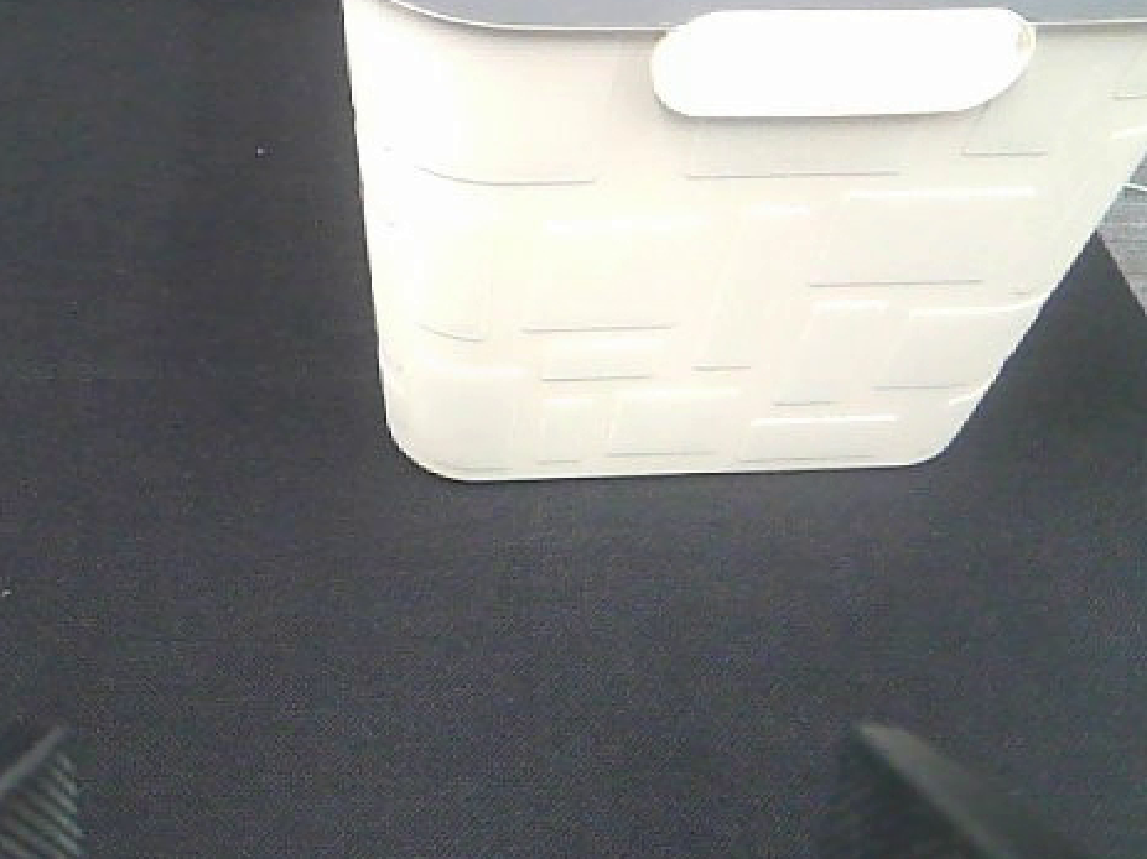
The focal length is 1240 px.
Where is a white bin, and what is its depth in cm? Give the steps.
Position in the image: (719, 204)
Edges: (365, 211), (1103, 211)
Span in the image = 1103 - 365 = 738 px
Real span ≈ 19.3 cm
Distance from the camera = focal length × real span / span in the image = 1240 × 19.3 / 738 = 32.4 cm
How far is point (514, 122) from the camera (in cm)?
28.8
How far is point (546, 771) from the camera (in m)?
0.35
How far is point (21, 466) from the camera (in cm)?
40.7
